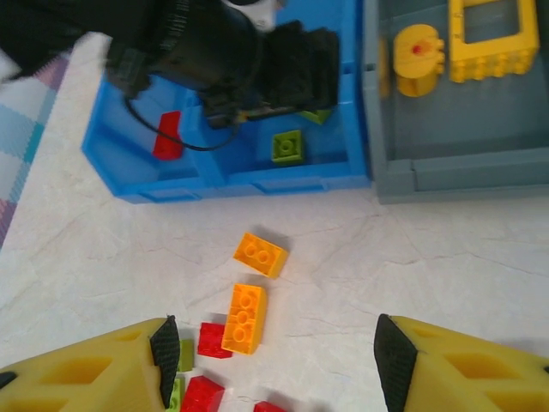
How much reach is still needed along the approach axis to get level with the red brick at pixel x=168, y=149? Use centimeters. 36.6 centimeters
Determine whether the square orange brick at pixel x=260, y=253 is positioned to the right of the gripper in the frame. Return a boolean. false
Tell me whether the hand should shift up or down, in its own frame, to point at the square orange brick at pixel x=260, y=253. down
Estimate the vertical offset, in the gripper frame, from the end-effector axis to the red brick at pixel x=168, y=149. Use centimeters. down 5.6 centimeters
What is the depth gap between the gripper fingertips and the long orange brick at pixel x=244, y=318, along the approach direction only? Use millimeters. 179 millimeters
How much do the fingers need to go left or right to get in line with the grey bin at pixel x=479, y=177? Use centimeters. right 15.4 centimeters
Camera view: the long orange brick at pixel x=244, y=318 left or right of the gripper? left
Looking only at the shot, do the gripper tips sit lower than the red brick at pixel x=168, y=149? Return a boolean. true
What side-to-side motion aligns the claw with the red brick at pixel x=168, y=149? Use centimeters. left 13.9 centimeters
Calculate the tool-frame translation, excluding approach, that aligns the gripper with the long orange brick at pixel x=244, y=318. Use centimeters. left 2.7 centimeters, then down 17.1 centimeters
